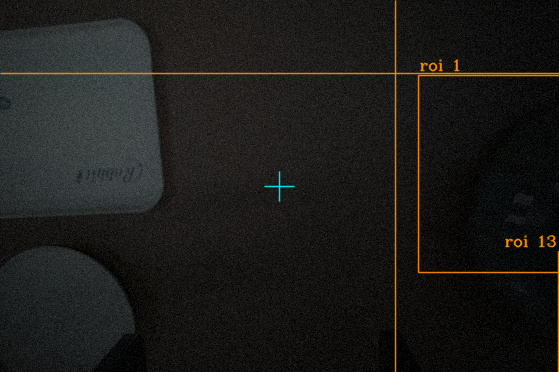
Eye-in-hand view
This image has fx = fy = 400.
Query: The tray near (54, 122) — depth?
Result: ~46.5cm
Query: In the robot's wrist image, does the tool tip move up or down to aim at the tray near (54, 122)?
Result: up
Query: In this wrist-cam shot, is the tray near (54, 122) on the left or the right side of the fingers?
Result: left
